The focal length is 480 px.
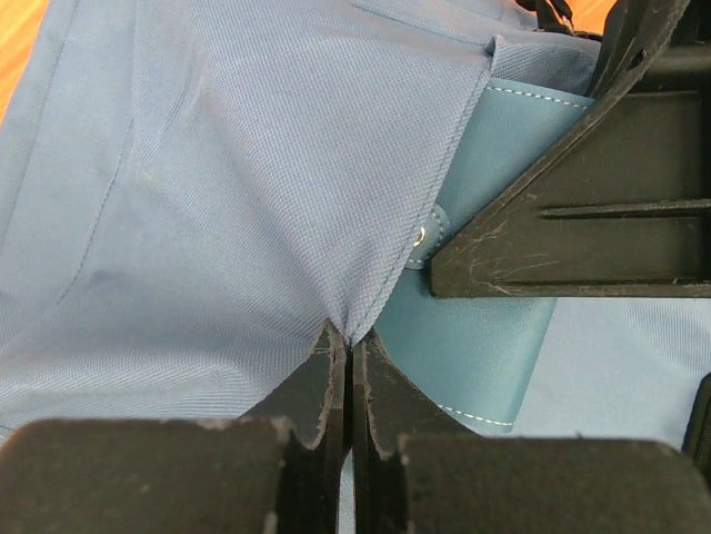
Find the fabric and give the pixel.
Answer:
(208, 167)

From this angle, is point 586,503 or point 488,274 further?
point 488,274

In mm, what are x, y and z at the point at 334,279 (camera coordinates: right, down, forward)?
(-6, 4, 142)

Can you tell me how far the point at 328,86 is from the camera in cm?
16.3

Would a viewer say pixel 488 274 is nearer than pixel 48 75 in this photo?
Yes

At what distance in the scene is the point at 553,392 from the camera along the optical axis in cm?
27.6

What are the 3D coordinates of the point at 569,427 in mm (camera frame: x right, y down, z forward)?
(125, 94, 279)

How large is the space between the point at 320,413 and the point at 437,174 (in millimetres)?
85

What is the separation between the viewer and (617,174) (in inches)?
5.18

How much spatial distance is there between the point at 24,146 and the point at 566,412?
0.348 meters

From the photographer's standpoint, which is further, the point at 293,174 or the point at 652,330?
the point at 652,330

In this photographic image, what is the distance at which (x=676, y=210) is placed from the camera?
126 mm

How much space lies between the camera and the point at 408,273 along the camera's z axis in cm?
15.0

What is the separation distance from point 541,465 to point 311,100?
0.152 m

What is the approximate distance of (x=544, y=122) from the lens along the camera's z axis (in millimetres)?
140

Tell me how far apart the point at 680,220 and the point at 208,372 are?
0.157 m

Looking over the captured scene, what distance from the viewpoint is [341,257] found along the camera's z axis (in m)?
0.143

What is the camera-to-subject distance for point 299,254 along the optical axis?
0.153m
